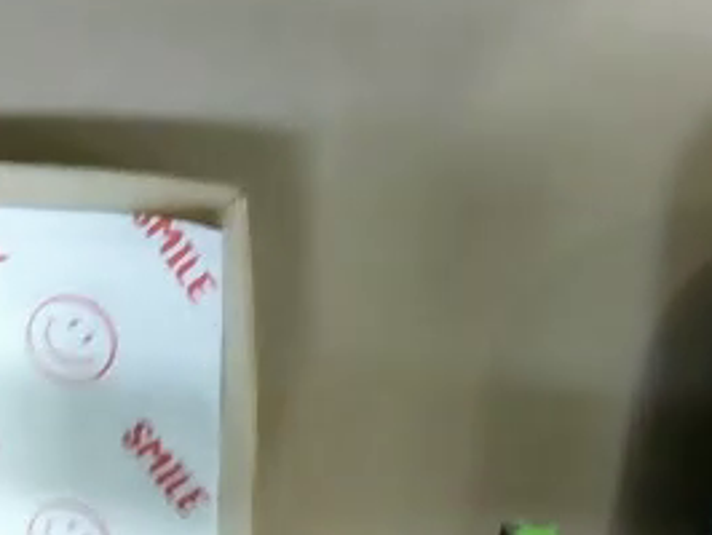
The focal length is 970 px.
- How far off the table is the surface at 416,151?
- 0.0 centimetres
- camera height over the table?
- 16.9 centimetres
